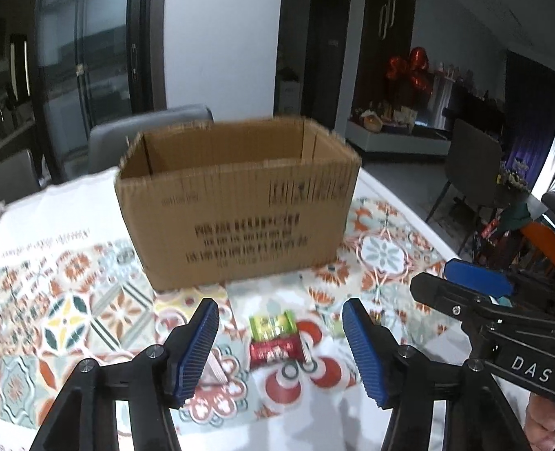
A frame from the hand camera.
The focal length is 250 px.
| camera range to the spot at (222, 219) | 8.9 in. |
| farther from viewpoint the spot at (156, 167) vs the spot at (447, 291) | The spot at (156, 167). |
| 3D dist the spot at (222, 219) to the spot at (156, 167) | 6.4 in. |
